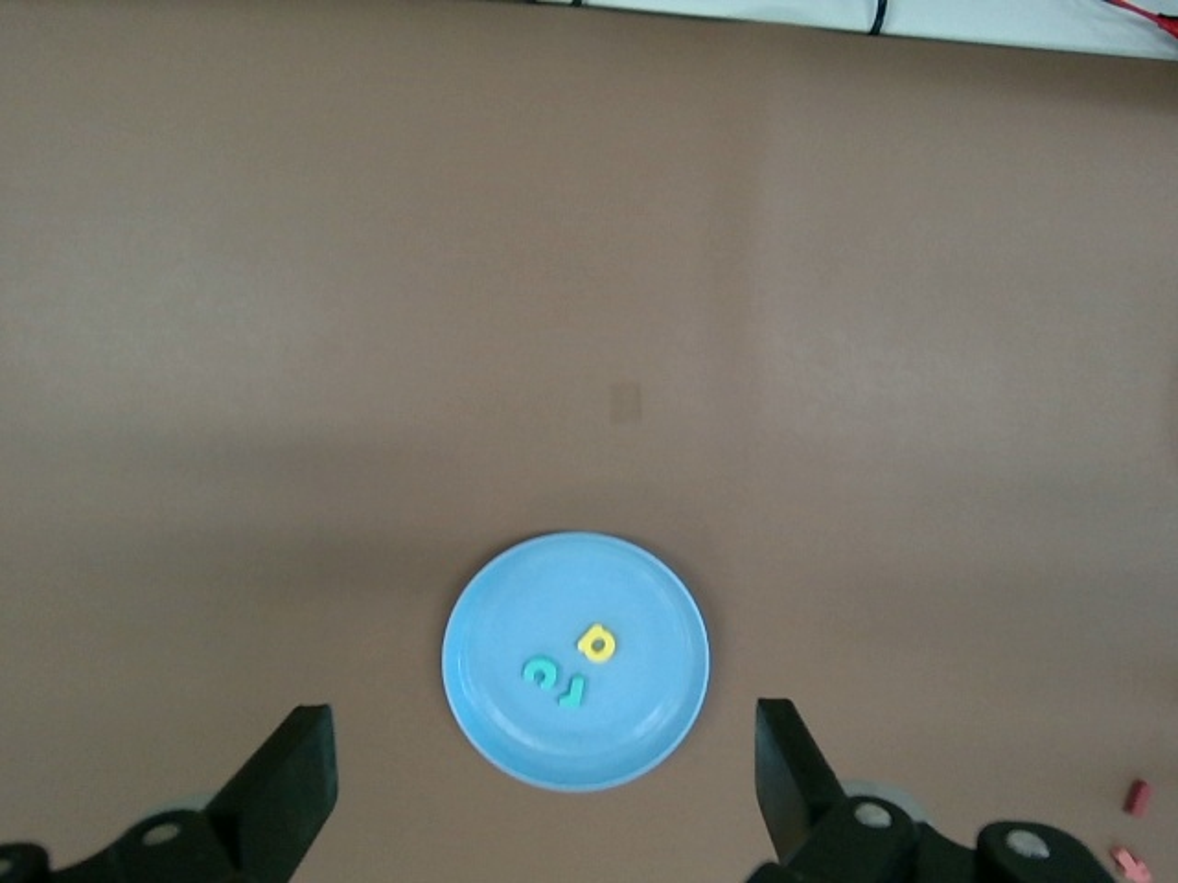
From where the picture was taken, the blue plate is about 55 centimetres away.
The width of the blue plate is 20 centimetres.
